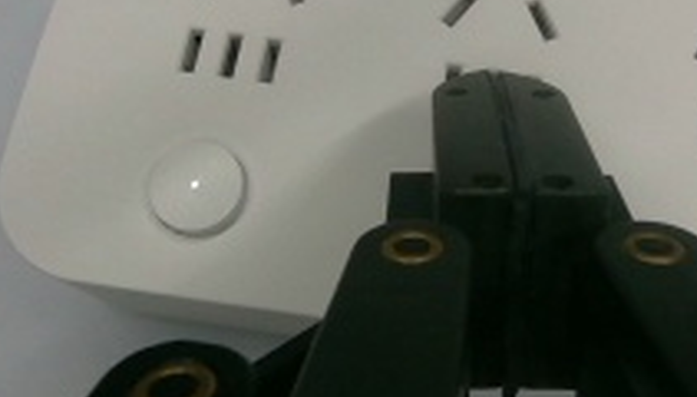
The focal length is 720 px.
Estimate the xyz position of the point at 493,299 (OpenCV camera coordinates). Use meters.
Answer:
(0.016, 0.011, 0.079)

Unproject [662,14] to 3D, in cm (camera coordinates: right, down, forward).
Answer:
(5.4, -3.1, 11.6)

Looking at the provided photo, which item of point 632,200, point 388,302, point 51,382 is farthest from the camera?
point 51,382

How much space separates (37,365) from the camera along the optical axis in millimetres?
141

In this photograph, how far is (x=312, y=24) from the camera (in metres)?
0.120

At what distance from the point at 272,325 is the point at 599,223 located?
0.175 ft

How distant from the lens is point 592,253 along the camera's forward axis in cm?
7.3

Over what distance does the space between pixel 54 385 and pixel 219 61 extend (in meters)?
0.068

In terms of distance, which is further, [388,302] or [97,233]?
[97,233]

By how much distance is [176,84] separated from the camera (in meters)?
0.119

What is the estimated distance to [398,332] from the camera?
0.064 metres

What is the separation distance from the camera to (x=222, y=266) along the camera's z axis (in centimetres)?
10.9

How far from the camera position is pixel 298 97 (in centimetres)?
11.6

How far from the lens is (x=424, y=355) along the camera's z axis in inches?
2.41

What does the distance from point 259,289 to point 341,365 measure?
48 millimetres

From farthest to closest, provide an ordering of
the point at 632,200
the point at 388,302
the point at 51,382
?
the point at 51,382 → the point at 632,200 → the point at 388,302

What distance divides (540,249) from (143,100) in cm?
7.0

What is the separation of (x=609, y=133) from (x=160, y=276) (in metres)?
0.072

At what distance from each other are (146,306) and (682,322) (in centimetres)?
9.1

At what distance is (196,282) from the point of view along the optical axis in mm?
109

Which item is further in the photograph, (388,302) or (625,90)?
(625,90)

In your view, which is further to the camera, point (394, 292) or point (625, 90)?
point (625, 90)

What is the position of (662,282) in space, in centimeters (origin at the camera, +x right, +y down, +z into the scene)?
(3.0, 0.8, 6.7)
